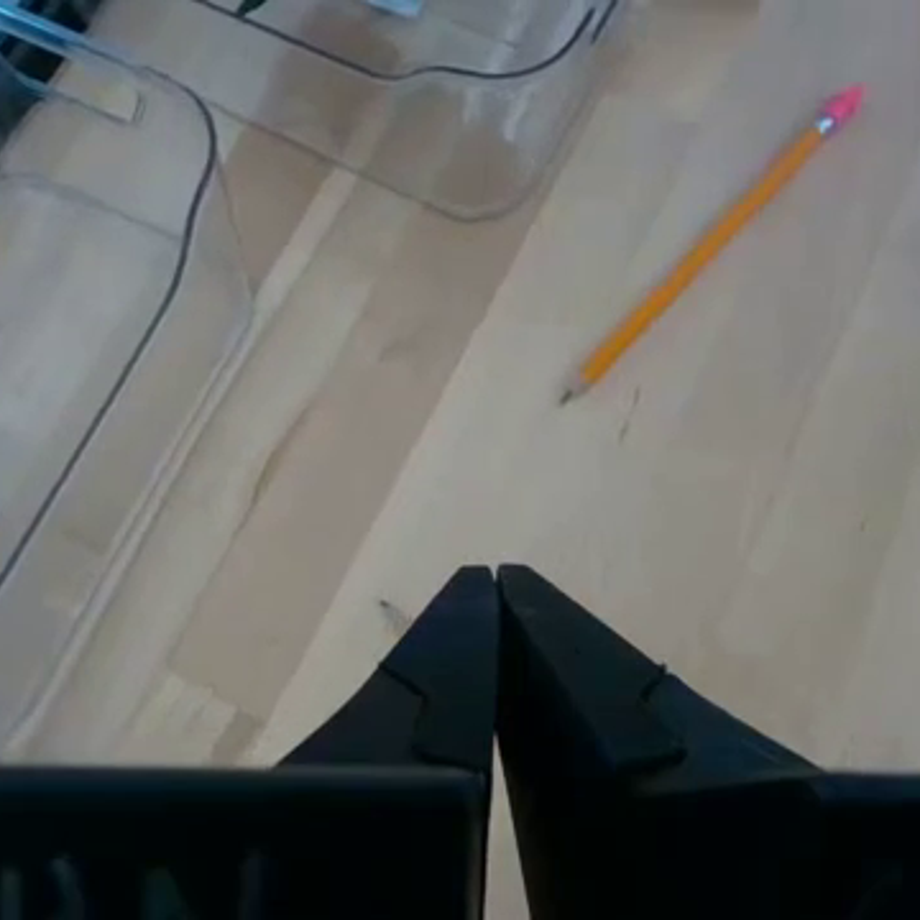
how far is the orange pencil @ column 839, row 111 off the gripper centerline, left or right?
The lateral offset of the orange pencil @ column 839, row 111 from the gripper fingertips is 18 centimeters to the right.
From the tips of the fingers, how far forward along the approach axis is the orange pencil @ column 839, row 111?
The along-axis distance from the fingertips to the orange pencil @ column 839, row 111 works out to 31 centimeters.
